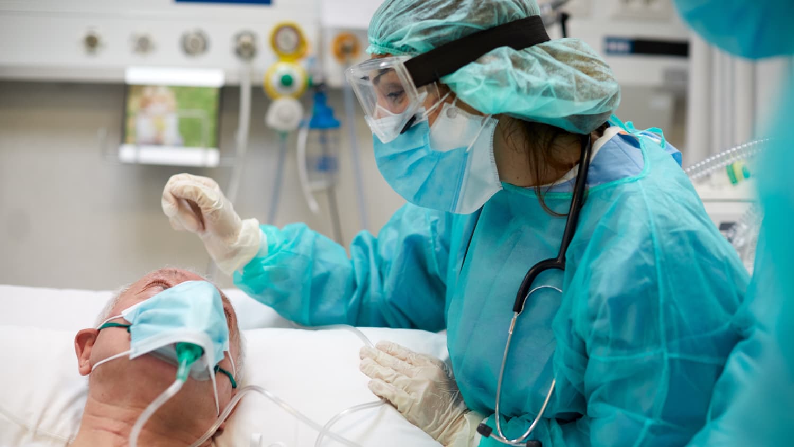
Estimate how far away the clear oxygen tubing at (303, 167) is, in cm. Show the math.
Endpoints: (304, 121), (315, 214)
Physical size ≈ 37.4 cm
Size in the image = √((315 − 304)² + (214 − 121)²) = 94 px
Focal length ≈ 610 px
Depth = focal length × physical size / size in the image = 610 × 37.4 / 94 = 242.7 cm
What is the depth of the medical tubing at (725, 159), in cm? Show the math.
Endpoints: (687, 174), (764, 141)
Physical size ≈ 24.3 cm
Size in the image = √((764 − 687)² + (174 − 141)²) = 84 px
Depth = focal length × physical size / size in the image = 610 × 24.3 / 84 = 176.5 cm
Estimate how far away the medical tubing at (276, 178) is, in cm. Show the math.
Endpoints: (284, 132), (272, 223)
Physical size ≈ 38.2 cm
Size in the image = √((284 − 272)² + (223 − 132)²) = 92 px
Depth = focal length × physical size / size in the image = 610 × 38.2 / 92 = 253.3 cm
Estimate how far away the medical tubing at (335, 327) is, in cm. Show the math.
Endpoints: (297, 325), (373, 345)
Physical size ≈ 18.5 cm
Size in the image = √((373 − 297)² + (345 − 325)²) = 79 px
Depth = focal length × physical size / size in the image = 610 × 18.5 / 79 = 142.8 cm
